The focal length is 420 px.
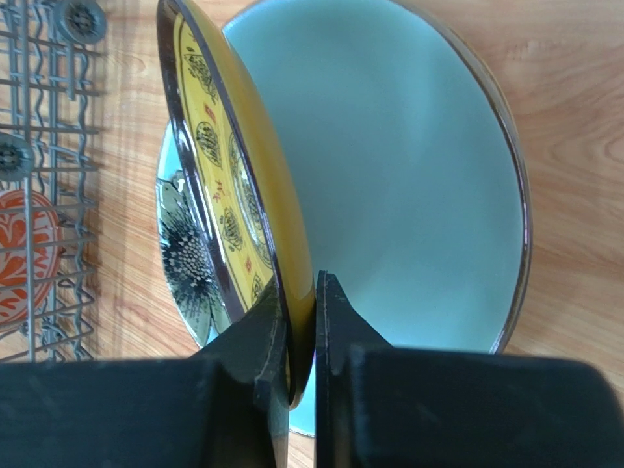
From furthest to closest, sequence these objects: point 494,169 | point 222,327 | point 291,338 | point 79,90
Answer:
point 79,90
point 222,327
point 494,169
point 291,338

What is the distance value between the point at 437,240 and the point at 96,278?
324 mm

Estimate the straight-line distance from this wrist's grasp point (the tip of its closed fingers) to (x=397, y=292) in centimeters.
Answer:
4.1

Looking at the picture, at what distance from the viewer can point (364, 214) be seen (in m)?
0.17

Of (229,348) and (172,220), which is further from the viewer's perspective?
(172,220)

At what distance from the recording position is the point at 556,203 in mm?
159

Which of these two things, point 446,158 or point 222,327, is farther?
point 222,327

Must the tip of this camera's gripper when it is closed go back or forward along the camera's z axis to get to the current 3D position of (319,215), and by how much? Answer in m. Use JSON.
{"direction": "forward", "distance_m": 0.030}

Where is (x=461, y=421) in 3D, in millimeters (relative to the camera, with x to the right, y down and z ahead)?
(11, 14, 31)

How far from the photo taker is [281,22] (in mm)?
174

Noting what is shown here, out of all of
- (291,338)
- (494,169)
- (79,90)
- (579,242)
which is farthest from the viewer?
(79,90)

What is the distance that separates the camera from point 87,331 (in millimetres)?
390

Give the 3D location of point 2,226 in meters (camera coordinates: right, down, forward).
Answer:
(-0.226, -0.005, 0.297)

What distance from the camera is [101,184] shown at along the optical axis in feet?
1.13

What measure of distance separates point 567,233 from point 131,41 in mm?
300

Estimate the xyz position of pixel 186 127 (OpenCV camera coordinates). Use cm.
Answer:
(-6.0, -5.1, 19.9)

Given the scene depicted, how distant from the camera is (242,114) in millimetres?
107

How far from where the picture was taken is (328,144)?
0.17 meters

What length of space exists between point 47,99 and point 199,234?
276 mm

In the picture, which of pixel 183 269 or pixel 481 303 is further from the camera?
pixel 183 269

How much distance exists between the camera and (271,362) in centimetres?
7.2

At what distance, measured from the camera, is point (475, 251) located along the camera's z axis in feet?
0.47

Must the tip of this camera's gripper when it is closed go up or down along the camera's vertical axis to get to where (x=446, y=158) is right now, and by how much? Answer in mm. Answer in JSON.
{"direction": "up", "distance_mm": 43}

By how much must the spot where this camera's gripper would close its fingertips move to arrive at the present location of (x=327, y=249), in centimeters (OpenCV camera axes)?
(1.1, -1.0, 3.1)

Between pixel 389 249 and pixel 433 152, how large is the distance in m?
0.04

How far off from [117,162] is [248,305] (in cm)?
20.0

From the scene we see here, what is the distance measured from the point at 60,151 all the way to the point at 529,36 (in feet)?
1.25
